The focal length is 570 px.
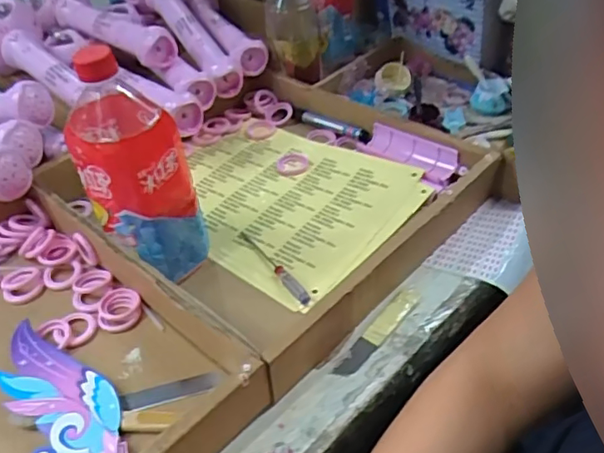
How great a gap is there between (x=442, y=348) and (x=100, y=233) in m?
0.330

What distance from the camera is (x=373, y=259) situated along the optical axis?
0.558m

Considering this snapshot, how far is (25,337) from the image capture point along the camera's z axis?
48.1 cm

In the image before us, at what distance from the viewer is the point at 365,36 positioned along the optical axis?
0.864 metres

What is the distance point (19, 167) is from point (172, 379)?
0.275 m

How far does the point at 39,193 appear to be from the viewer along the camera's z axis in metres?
0.586

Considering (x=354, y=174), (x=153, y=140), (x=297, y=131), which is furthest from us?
(x=297, y=131)

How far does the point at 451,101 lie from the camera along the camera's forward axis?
0.781 m

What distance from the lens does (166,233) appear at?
502 millimetres

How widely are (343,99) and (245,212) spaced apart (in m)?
0.228

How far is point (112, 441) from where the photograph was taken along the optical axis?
1.350ft

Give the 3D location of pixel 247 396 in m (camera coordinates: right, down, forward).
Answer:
(-0.039, 0.122, 0.407)

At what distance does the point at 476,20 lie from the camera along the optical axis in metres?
0.736

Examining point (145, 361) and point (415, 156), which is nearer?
point (145, 361)

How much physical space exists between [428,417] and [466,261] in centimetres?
19.8

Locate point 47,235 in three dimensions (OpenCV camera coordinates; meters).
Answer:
(-0.259, 0.009, 0.572)

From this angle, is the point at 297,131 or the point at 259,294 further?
the point at 297,131

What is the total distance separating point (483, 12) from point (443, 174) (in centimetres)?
23.9

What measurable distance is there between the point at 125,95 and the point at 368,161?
29.7 cm

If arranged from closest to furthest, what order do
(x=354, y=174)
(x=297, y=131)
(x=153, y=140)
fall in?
1. (x=153, y=140)
2. (x=354, y=174)
3. (x=297, y=131)

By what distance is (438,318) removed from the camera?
1.659 ft

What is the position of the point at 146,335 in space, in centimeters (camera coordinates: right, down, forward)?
(-13.8, 9.6, 49.7)

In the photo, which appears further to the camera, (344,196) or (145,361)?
(344,196)
